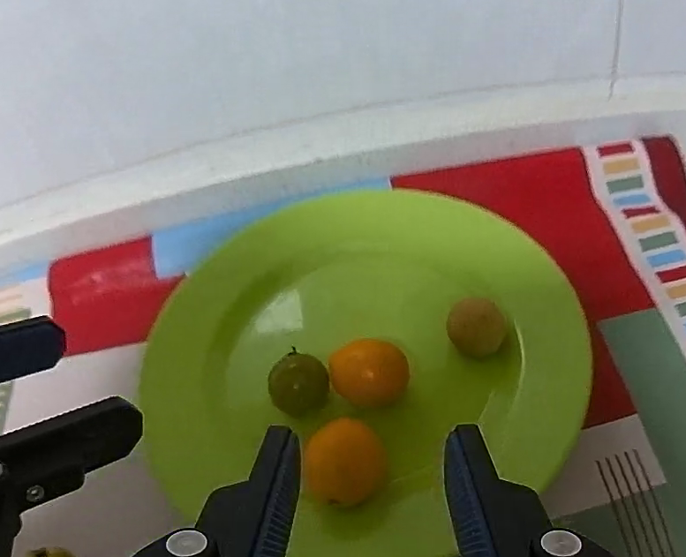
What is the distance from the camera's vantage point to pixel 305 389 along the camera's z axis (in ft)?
0.77

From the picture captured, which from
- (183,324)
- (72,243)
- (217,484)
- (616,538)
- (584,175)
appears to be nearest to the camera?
(616,538)

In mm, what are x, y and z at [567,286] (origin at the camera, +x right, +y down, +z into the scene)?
(110, 3, 252)

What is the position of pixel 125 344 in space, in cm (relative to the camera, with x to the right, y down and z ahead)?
(-12.9, 3.9, 30.5)

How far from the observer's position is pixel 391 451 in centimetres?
22.9

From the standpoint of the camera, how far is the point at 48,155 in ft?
1.02

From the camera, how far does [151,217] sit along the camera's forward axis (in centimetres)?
33.6

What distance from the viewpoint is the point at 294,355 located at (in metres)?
0.25

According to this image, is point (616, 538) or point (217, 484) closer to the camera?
point (616, 538)

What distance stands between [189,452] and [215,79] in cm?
20.3

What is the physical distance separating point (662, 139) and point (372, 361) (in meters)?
0.25

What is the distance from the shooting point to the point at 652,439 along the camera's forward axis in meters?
0.21

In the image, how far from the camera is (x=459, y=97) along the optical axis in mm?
317

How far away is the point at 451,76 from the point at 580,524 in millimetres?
252

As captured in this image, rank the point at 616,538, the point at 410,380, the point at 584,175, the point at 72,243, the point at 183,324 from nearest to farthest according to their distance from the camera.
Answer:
the point at 616,538 → the point at 410,380 → the point at 183,324 → the point at 584,175 → the point at 72,243

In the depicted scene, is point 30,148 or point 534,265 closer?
point 534,265

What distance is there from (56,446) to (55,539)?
0.17 meters

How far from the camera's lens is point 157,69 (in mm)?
283

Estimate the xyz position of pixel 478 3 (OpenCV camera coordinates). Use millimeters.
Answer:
(74, -155, 272)

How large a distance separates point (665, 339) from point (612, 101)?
165 millimetres

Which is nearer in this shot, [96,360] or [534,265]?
[534,265]

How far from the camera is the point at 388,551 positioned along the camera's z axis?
18.8cm

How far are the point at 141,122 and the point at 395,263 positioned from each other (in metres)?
0.17
